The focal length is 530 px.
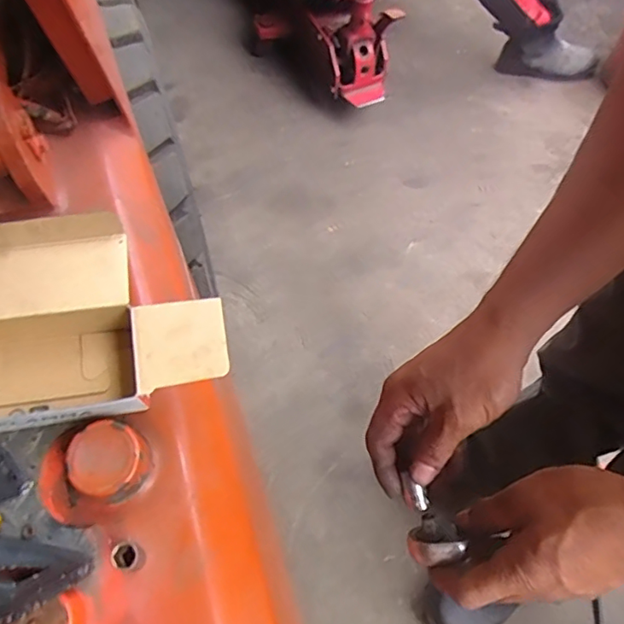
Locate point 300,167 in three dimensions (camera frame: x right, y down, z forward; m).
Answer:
(-0.037, -0.385, 1.434)

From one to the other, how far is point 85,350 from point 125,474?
123 mm

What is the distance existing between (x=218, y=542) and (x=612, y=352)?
0.590m

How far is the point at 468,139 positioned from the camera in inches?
58.86

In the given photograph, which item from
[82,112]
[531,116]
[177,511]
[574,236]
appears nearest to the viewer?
[574,236]

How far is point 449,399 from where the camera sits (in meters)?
0.368

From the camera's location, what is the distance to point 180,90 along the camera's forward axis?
1.554 meters

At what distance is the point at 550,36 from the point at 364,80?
21.09 inches

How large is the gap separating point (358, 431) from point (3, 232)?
0.816 metres

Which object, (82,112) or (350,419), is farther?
(350,419)

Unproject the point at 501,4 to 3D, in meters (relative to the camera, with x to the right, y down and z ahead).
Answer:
(0.485, -0.799, 1.462)

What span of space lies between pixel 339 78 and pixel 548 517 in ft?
4.316

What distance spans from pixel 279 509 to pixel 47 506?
66.0 centimetres

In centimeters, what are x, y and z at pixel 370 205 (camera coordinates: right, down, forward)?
(14.3, -26.9, 137.8)

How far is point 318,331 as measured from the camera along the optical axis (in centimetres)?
121.8

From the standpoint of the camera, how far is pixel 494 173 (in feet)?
4.726

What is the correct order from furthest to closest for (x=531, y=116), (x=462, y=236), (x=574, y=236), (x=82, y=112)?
1. (x=531, y=116)
2. (x=462, y=236)
3. (x=82, y=112)
4. (x=574, y=236)

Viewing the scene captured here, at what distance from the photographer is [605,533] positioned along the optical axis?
1.075 ft

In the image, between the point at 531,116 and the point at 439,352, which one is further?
the point at 531,116

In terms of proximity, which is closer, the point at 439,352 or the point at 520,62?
the point at 439,352

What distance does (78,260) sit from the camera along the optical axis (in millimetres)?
417

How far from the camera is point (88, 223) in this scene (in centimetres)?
41.7

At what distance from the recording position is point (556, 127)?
152.0 cm
